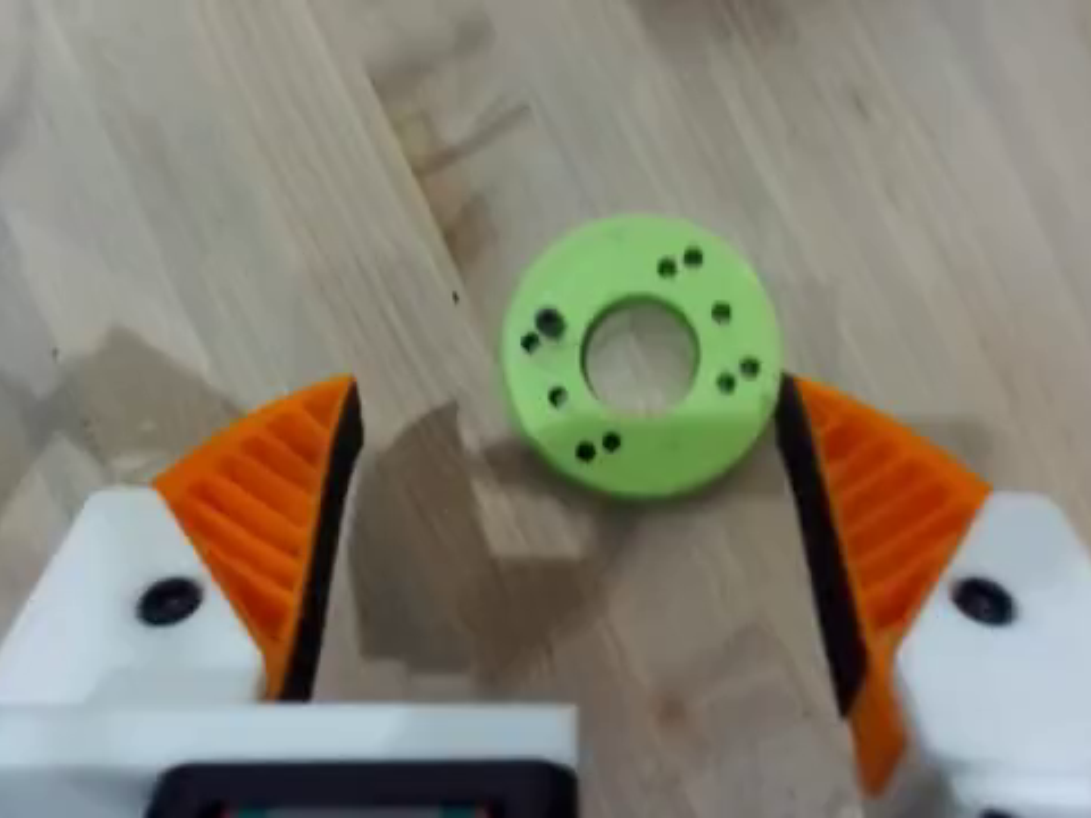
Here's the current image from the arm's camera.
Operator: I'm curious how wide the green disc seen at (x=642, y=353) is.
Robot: 87 mm.
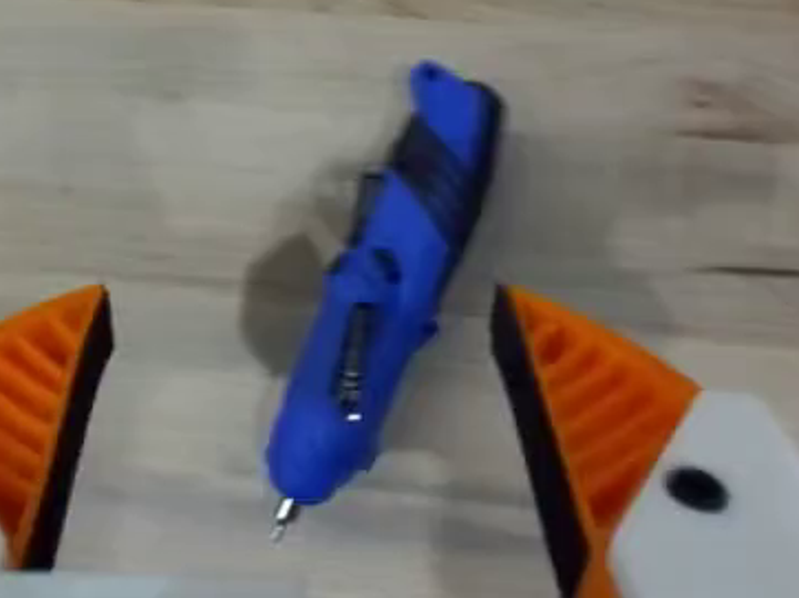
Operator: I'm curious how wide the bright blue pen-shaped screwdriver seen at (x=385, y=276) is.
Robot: 54 mm.
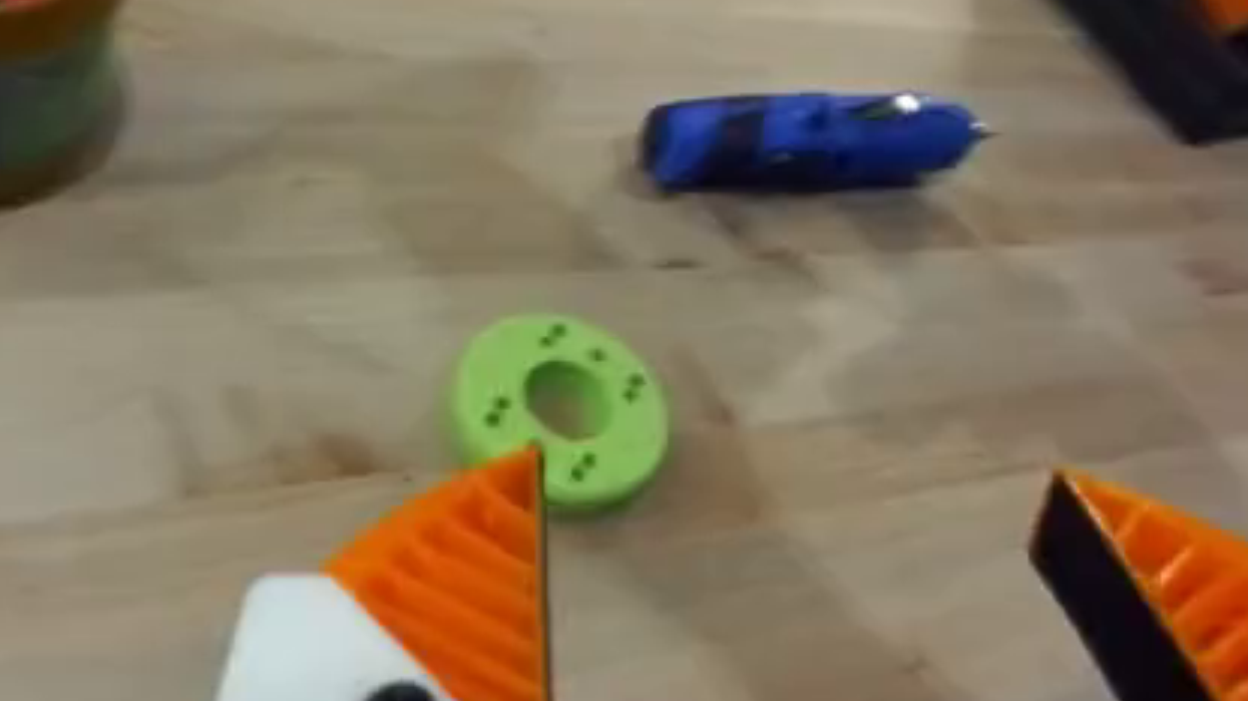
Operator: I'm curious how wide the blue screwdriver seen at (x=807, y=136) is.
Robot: 48 mm.
